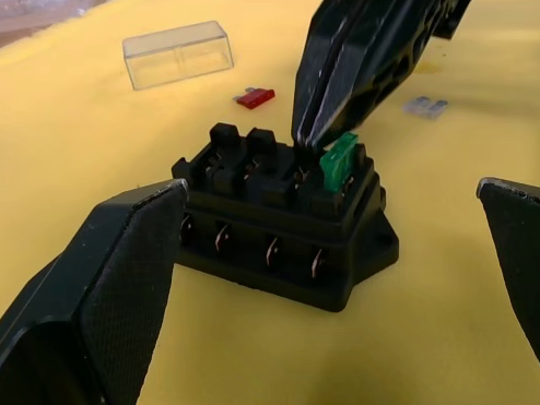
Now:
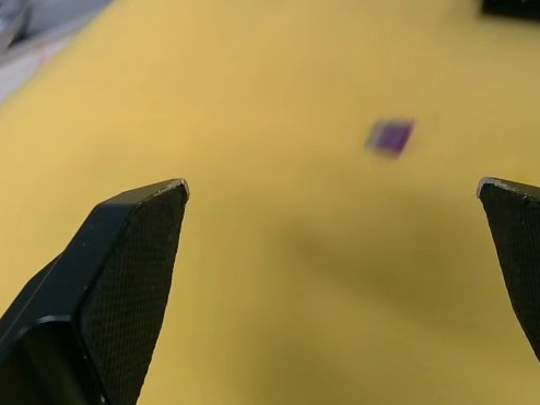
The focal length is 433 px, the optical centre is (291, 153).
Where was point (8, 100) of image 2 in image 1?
out of view
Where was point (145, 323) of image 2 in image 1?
on the gripper
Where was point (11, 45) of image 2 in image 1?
out of view
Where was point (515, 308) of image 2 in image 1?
on the gripper
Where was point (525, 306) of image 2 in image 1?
on the gripper
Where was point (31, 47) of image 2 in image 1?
out of view
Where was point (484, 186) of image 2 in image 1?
on the gripper
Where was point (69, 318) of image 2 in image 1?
on the gripper
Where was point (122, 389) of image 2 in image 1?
on the gripper
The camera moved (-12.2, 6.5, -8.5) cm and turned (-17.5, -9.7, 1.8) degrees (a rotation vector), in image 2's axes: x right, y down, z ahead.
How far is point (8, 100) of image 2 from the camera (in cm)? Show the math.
In image 1: out of view, so can't triangulate
Depth ≈ 34.4 cm
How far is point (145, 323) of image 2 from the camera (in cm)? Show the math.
In image 1: it moves with the camera, so can't triangulate
Depth ≈ 7.5 cm
